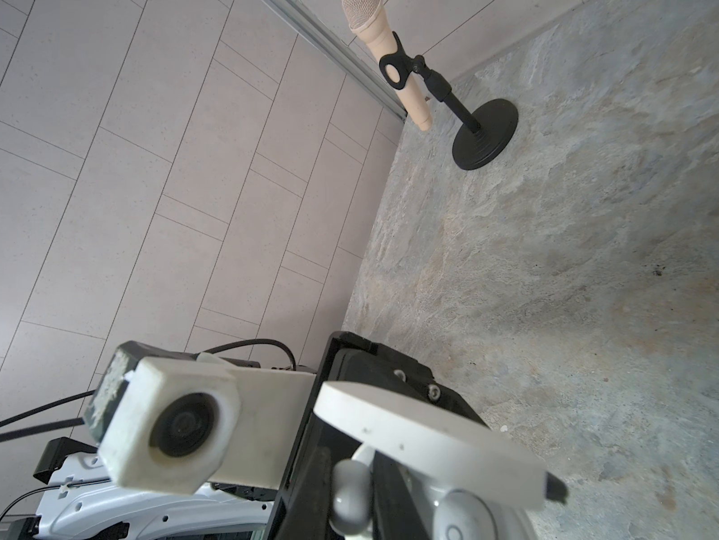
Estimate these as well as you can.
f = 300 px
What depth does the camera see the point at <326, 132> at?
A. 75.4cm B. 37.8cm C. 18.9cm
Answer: A. 75.4cm
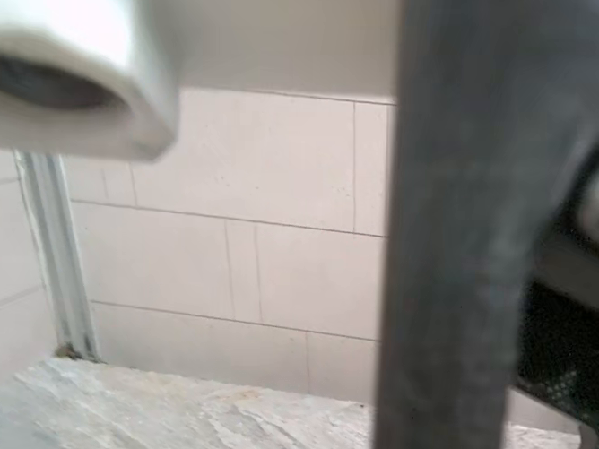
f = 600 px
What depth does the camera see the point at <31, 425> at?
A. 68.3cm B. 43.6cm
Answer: A. 68.3cm
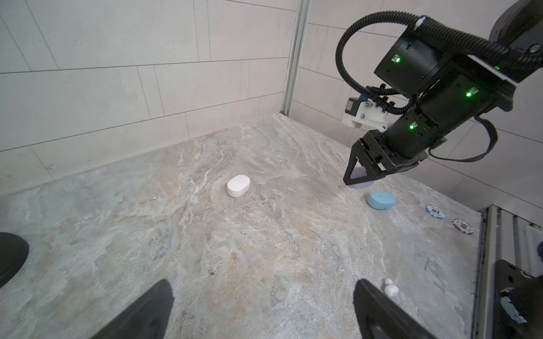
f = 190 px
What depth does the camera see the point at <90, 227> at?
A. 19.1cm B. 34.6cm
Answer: B. 34.6cm
